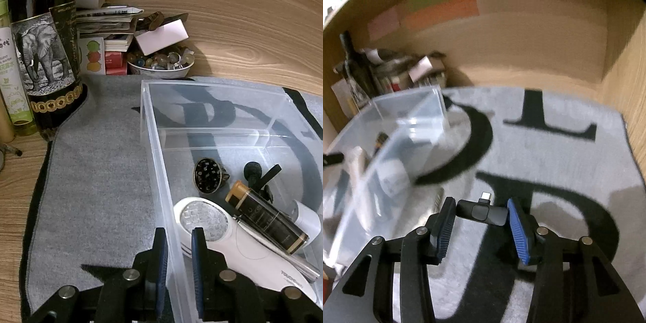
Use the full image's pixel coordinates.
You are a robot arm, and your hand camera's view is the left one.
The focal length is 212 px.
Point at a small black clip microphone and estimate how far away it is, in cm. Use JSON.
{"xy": [255, 172], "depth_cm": 20.5}
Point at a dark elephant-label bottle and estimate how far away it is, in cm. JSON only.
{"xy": [44, 49], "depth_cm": 13.4}
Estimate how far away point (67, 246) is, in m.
0.155
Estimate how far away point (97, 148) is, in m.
0.217
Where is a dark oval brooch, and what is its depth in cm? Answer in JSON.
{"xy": [208, 175], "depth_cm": 19.5}
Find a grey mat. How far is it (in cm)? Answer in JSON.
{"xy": [99, 179], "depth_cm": 19.7}
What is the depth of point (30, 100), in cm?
17.4
